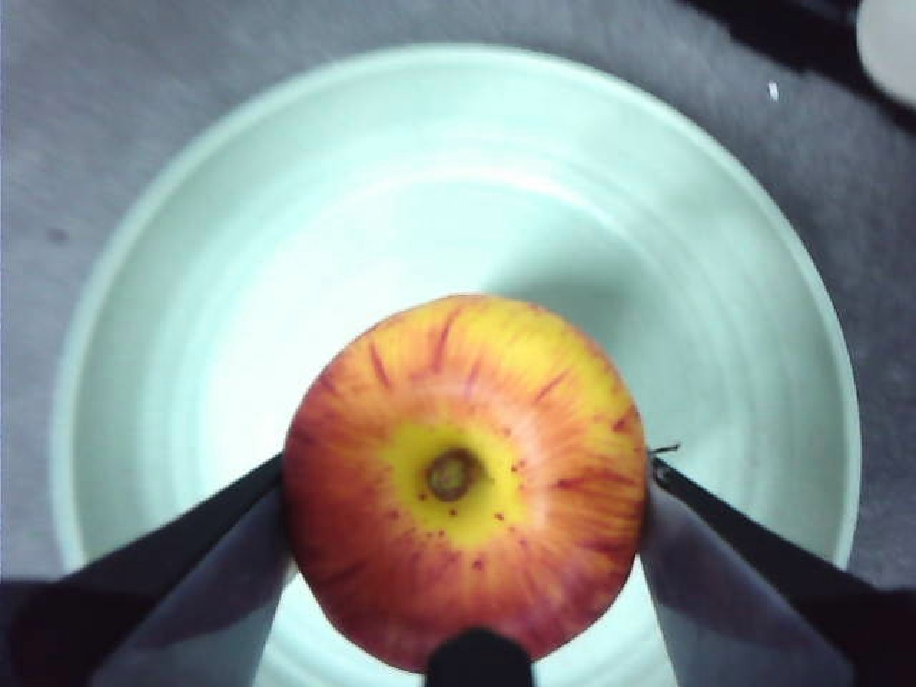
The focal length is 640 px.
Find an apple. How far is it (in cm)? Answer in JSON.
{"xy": [465, 480], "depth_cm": 10.8}
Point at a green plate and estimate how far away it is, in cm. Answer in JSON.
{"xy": [430, 186], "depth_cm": 18.4}
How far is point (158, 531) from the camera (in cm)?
9.9
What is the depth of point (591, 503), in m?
0.105
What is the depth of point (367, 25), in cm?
19.4
